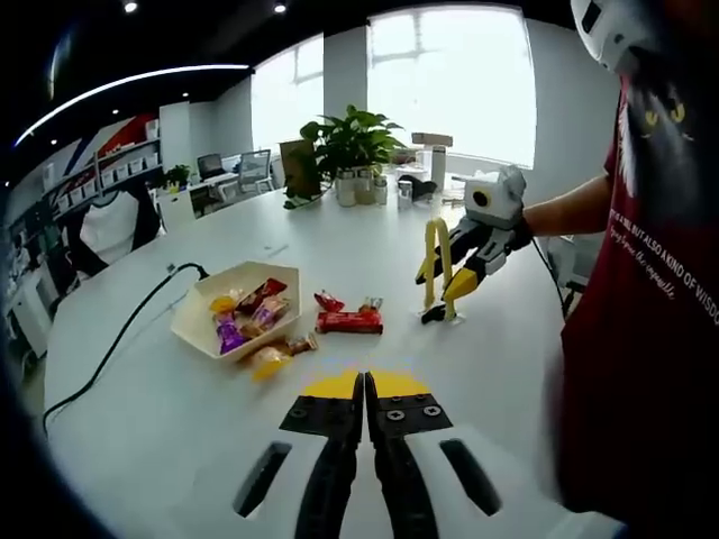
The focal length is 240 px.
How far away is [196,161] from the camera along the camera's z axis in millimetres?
3444

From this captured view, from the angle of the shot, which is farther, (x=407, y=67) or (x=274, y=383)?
(x=407, y=67)

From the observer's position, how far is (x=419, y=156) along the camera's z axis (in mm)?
1695

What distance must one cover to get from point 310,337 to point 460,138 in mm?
2334

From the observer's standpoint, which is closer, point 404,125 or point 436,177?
point 436,177

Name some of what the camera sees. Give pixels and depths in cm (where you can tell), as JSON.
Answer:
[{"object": "snack", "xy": [433, 316], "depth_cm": 30.2}, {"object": "black cable", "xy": [115, 344]}, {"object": "potted plant", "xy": [352, 137], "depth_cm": 73.6}, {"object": "white table", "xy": [169, 427]}]

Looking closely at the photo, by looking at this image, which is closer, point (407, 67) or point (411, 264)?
point (411, 264)

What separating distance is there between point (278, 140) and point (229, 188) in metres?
1.331

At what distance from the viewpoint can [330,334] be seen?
287 millimetres

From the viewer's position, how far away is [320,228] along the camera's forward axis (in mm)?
612

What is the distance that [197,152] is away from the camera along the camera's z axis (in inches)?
134.00

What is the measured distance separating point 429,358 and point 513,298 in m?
0.200

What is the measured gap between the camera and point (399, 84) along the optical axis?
6.293 ft

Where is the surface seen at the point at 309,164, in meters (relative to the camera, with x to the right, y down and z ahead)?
(-0.216, -0.385, 0.818)

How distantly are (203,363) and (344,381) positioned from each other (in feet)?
0.790

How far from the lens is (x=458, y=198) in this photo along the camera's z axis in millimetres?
905

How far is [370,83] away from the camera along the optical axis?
2.008 meters

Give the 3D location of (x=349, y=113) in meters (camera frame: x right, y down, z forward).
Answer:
(-0.063, -0.577, 0.760)
